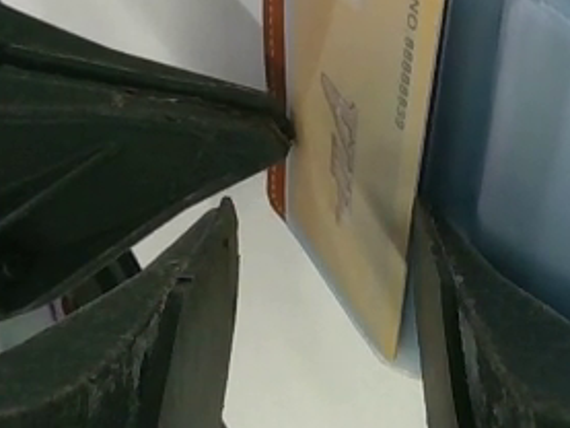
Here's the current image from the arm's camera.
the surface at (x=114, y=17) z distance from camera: 12.3 in
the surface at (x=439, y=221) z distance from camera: 5.2 in
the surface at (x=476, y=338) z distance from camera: 3.4 in
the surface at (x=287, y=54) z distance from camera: 7.1 in
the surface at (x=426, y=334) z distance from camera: 5.0 in
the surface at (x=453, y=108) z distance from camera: 5.1 in
